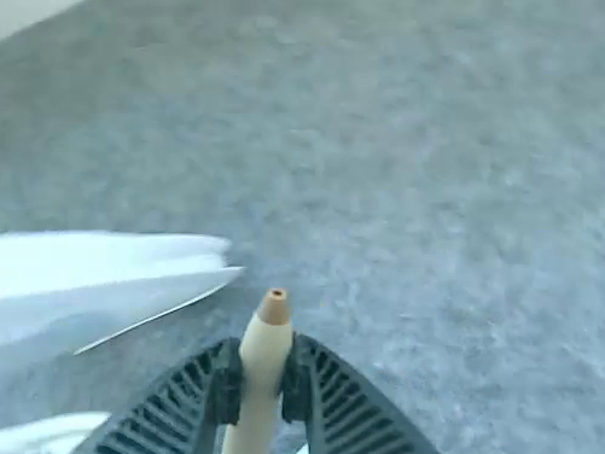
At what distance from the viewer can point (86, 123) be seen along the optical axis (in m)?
0.382

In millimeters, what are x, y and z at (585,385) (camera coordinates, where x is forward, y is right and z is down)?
(198, 103, 58)

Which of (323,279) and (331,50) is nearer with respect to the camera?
(323,279)

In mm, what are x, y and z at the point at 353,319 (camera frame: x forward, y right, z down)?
(244, 23, 42)

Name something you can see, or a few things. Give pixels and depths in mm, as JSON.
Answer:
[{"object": "beige pen", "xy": [261, 358], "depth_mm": 115}]

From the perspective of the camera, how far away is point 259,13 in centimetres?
34.3

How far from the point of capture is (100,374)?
0.966 feet

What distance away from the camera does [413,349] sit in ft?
0.747

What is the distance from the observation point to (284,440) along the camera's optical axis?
236 millimetres

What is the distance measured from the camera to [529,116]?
245 mm

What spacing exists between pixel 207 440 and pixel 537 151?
19.6 cm

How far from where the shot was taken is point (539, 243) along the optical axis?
22.3 centimetres

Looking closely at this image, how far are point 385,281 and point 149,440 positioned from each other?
16.7 cm

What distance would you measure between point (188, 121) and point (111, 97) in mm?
79

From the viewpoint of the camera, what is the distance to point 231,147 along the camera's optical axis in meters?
0.315

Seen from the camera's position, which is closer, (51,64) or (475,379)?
(475,379)

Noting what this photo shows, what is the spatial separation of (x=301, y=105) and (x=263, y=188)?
51 millimetres

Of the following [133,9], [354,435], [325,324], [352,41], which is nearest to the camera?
[354,435]
